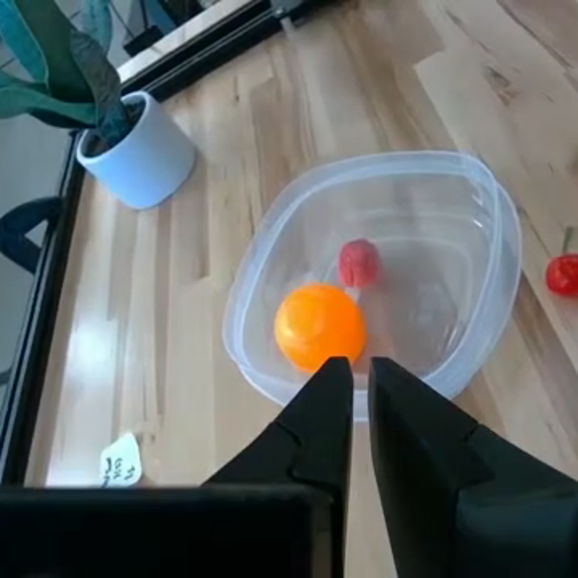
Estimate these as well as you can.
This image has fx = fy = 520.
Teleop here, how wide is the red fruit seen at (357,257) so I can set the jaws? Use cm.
2.7
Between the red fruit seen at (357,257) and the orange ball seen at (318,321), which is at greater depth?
red fruit
